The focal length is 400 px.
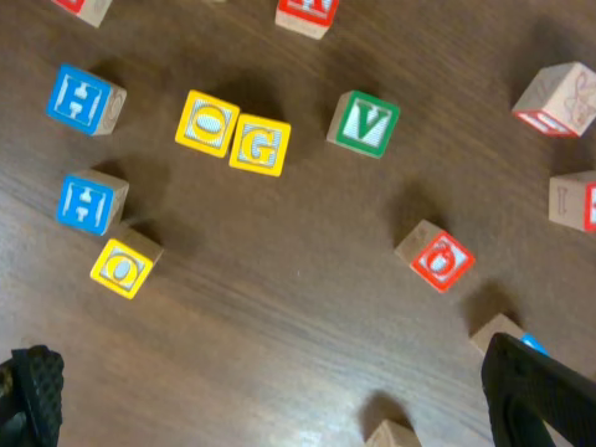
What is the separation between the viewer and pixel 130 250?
24.2 centimetres

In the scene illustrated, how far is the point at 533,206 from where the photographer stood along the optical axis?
0.970 feet

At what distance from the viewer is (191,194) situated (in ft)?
0.875

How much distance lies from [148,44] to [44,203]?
0.127m

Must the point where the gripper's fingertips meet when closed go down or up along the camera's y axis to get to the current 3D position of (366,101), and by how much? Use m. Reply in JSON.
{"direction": "up", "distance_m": 0.104}

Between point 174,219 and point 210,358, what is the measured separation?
10.8 centimetres

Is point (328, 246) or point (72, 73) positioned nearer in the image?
point (72, 73)

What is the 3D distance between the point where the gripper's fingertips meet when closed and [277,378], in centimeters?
22.3

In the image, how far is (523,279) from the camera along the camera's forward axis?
30.7cm

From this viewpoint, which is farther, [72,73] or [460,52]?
[460,52]

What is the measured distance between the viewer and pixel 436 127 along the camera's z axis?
276 mm

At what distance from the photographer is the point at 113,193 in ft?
0.761

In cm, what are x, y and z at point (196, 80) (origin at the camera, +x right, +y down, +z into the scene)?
(-6.5, -9.1, 25.1)

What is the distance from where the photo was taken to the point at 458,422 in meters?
0.324

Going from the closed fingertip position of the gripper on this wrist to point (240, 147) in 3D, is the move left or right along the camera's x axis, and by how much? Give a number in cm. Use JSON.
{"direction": "left", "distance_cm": 2.4}

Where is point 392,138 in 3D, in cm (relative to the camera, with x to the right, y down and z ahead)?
(6.2, -5.7, 27.5)

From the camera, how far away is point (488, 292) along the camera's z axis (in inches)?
12.06

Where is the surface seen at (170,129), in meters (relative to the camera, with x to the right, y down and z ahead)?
(-0.083, -0.061, 0.256)

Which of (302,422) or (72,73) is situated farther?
(302,422)

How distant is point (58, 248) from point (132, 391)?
121 millimetres

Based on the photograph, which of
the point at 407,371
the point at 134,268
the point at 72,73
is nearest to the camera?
the point at 72,73

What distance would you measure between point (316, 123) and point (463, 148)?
3.99 inches

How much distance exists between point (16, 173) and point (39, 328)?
114mm

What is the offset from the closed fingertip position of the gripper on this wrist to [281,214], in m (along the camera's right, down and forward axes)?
(-0.002, -0.040, 0.181)

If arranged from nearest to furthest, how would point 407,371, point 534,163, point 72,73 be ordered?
1. point 72,73
2. point 534,163
3. point 407,371

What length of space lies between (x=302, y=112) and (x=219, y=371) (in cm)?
19.7

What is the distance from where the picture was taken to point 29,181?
0.255 metres
